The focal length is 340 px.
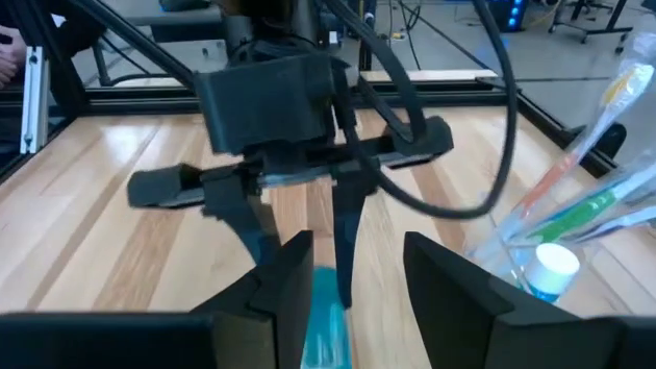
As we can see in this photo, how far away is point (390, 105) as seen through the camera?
1.875 feet

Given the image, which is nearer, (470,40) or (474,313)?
(474,313)

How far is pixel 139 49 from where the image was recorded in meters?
0.482

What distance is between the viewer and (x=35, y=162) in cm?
43.4

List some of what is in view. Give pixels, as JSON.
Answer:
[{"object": "tube", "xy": [326, 337]}]

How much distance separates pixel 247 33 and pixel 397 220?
0.239 metres

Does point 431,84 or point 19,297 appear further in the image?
point 431,84

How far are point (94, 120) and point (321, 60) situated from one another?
0.541 meters

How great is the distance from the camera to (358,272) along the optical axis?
0.302 metres

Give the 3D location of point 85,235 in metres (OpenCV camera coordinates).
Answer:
(-0.242, 0.051, 0.334)

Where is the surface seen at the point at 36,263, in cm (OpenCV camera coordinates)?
(-26.7, 7.2, 30.6)

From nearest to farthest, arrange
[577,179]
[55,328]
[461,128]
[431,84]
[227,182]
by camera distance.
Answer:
[55,328], [227,182], [577,179], [461,128], [431,84]

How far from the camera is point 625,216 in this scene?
19.5 cm

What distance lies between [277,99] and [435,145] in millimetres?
90

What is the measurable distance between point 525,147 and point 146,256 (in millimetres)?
491

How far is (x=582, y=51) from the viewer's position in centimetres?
367.4

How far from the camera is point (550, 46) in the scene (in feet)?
12.507

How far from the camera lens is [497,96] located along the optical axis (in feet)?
1.893
